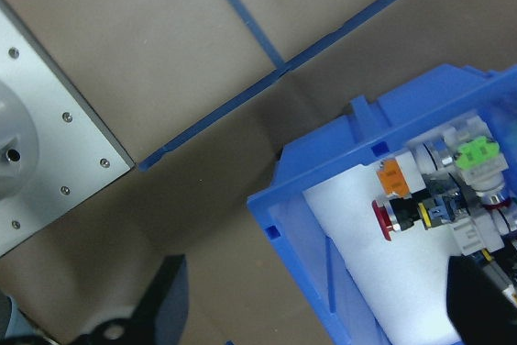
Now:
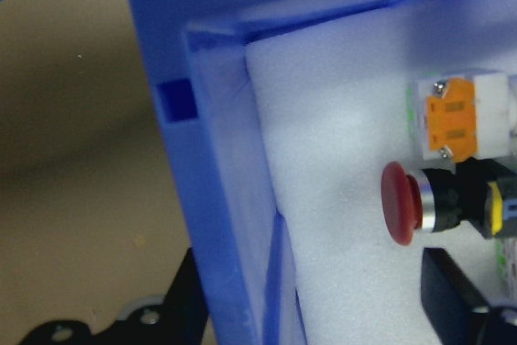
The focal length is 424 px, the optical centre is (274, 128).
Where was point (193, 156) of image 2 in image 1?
[283, 248]
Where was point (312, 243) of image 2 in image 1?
[348, 246]
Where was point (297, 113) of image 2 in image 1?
[320, 185]
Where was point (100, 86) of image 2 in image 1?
[215, 192]
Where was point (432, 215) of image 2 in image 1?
[397, 223]
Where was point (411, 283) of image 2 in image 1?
[408, 253]
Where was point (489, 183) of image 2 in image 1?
[419, 204]
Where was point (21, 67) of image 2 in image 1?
[172, 194]
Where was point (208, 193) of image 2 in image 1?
[291, 258]
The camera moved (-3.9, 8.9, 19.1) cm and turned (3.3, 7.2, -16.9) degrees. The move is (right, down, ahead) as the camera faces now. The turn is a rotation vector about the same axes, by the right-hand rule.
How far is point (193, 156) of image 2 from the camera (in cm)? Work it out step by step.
Match in image 1: (283, 248)
Lens distortion: small
Without the rotation = (283, 248) rotated by (-3.3, -7.2, 16.9) degrees = (190, 265)
Parallax in y = 265 - 156 = 109 px
Pixels from centre = 265 - 128 = 137 px
Depth = (focal length * move down - pixels from centre * move ahead) / parallax = (424 * 8.9 - 137 * 19.1) / 109 = (3773.6 - 2616.7) / 109 = 1156.9 / 109 = 10.6 cm
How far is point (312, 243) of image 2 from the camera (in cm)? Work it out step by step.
Match in image 1: (348, 246)
Lens distortion: small
Without the rotation = (348, 246) rotated by (-3.3, -7.2, 16.9) degrees = (254, 280)
Parallax in x = 254 - 312 = -58 px
Pixels from centre = 254 - 274 = -20 px
Depth = (focal length * move right - pixels from centre * move ahead) / parallax = (424 * (-3.9) - (-20) * 19.1) / (-58) = (-1653.6 - (-382)) / (-58) = -1271.6 / (-58) = 21.9 cm
